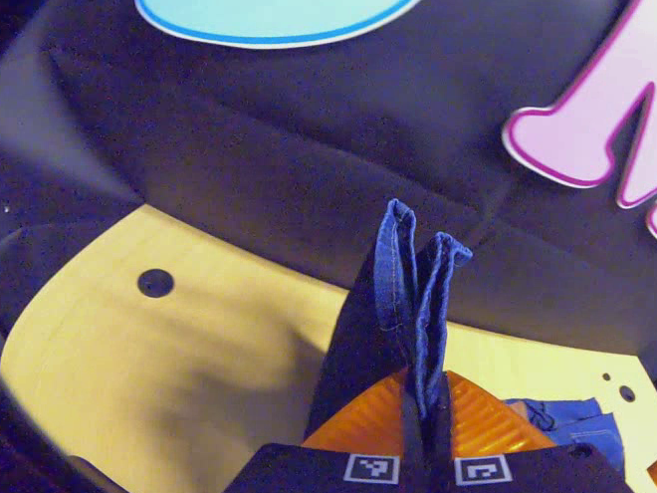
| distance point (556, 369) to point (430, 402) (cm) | 51.7 |
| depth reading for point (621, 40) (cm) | 11.4 |
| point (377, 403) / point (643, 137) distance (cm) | 32.4 |
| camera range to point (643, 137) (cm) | 16.5 |
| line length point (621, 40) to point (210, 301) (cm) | 54.5 |
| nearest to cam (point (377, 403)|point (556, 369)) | point (377, 403) |
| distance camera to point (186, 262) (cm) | 44.6 |
